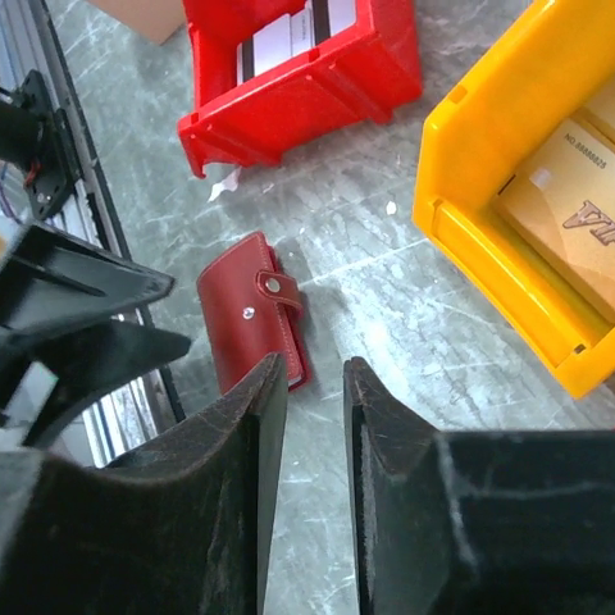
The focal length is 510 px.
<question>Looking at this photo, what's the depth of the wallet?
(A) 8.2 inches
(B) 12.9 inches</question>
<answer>B</answer>
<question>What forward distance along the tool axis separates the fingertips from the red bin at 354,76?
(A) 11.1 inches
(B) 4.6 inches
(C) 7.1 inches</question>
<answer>C</answer>
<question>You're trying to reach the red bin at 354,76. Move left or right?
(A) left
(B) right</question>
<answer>B</answer>
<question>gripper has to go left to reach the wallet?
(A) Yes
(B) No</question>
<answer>A</answer>
